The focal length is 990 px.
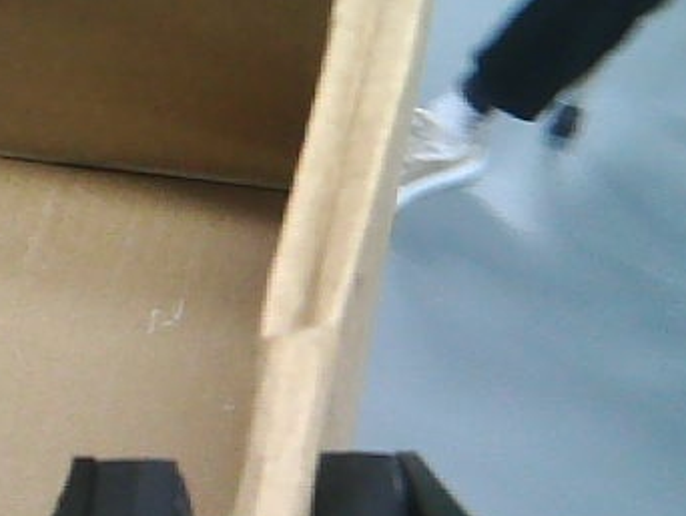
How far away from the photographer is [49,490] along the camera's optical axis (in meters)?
0.294

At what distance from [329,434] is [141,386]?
20.9 centimetres

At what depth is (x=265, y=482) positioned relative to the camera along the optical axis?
95mm

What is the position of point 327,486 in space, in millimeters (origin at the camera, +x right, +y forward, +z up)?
(-2, 100, -23)

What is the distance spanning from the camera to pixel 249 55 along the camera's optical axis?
11.25 inches

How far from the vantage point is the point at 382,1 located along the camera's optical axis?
126 millimetres

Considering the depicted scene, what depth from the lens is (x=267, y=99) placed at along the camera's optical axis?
0.994ft

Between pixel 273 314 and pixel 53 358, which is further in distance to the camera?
pixel 53 358

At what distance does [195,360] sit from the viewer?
320mm

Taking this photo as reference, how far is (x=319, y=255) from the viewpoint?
11.3cm

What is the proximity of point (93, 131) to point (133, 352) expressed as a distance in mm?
72

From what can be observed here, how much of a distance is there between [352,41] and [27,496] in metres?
0.217

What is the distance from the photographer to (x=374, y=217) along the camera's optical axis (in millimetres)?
119

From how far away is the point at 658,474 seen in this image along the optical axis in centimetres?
129.9

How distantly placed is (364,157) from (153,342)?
21.5 centimetres

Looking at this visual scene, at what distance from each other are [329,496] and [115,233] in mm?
246

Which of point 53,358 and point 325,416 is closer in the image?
point 325,416

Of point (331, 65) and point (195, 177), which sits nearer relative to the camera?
point (331, 65)

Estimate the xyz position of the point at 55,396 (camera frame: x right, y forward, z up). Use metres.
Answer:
(-0.089, 0.303, -0.043)

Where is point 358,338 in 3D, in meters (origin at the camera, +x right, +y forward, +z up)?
(0.002, 0.139, -0.011)

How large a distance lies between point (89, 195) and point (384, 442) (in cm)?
78.7
